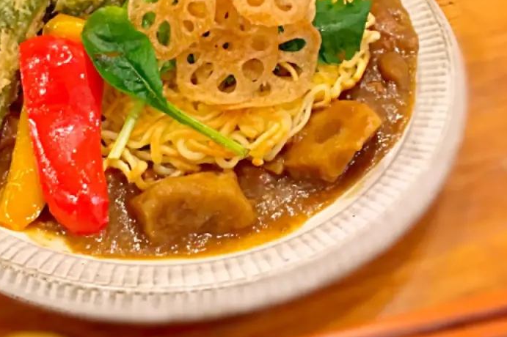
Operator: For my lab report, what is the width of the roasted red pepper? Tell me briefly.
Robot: Just about 28 mm.
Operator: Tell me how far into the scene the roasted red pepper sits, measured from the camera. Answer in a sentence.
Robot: It's roughly 469 mm from the lens.
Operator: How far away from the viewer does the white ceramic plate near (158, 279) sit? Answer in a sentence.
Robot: The white ceramic plate near (158, 279) sits about 426 mm away.
